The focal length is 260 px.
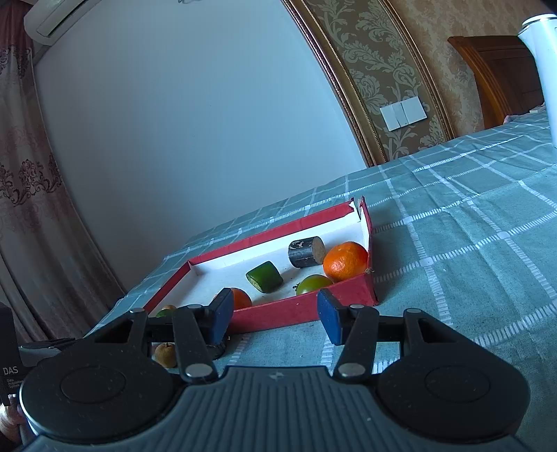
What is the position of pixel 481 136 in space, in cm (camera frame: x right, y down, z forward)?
(51.2, -23.6, 46.1)

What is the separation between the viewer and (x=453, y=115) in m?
0.81

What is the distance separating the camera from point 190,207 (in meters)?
1.00

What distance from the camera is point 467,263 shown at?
0.588 feet

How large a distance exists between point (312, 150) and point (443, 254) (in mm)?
765

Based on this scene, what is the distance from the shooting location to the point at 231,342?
0.788 ft

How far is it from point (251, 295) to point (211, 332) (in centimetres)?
22.7

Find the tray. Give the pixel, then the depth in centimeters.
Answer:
[296,309], 21.4 centimeters

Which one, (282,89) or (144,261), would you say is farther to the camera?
(144,261)

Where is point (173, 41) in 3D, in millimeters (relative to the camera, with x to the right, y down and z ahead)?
(-415, -776, 790)

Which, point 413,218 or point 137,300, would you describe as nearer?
point 413,218

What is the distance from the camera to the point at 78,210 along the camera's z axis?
39.39 inches

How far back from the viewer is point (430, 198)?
0.32m

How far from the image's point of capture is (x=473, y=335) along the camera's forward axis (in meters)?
0.12

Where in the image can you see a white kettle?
(543, 66)

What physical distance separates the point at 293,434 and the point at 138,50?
127.0cm

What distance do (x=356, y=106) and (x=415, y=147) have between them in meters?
0.26

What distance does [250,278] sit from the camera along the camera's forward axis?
299 millimetres

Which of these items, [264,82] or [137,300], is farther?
[264,82]
